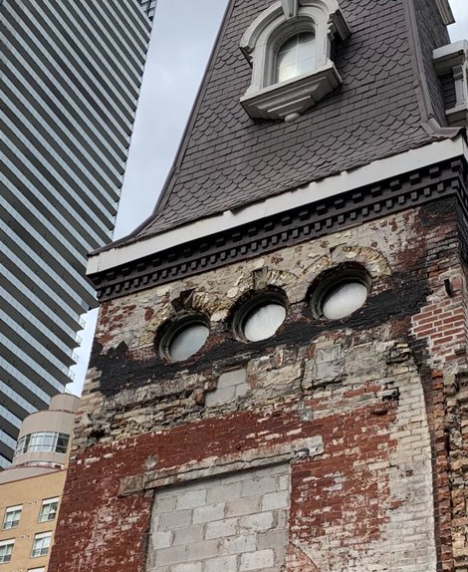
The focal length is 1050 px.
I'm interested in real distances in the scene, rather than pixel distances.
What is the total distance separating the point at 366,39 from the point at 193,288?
221 inches

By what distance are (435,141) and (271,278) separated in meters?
2.85

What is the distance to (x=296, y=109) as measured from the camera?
17153 mm

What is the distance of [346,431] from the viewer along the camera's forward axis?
12.3m

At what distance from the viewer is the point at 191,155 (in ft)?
59.0

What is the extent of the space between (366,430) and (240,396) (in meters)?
1.99

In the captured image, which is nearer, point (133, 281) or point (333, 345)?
point (333, 345)

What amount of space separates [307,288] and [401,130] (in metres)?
3.10

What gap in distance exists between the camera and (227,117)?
1829 cm

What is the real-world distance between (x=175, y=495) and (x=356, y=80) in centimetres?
757

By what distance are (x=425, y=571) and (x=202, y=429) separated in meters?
3.78

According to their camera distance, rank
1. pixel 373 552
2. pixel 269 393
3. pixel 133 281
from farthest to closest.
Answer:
pixel 133 281 → pixel 269 393 → pixel 373 552

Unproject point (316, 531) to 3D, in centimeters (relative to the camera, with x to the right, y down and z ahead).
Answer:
(93, 278, 1178)

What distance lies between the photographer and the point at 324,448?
487 inches

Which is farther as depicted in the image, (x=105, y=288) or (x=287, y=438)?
(x=105, y=288)

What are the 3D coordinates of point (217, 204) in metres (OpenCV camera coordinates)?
(-0.25, -1.24, 16.32)

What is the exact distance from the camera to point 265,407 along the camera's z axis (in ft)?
43.2

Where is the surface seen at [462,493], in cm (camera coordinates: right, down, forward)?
(246, 223, 1119)

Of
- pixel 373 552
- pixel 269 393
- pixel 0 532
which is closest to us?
pixel 373 552

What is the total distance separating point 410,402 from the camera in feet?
39.8

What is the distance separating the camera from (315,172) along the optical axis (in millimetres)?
15445

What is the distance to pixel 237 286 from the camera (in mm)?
14610
